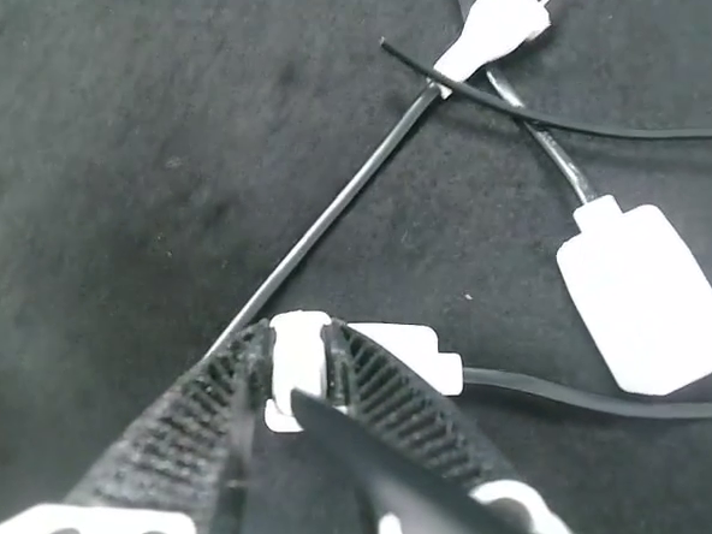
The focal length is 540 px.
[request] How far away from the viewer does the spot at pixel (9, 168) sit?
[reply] Around 18.1 centimetres.
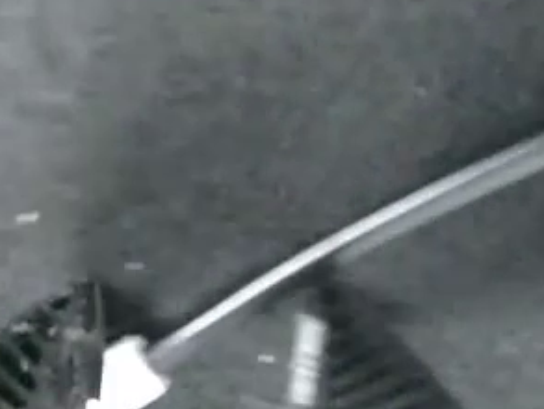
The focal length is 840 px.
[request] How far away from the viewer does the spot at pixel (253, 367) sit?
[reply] Around 12.9 centimetres.
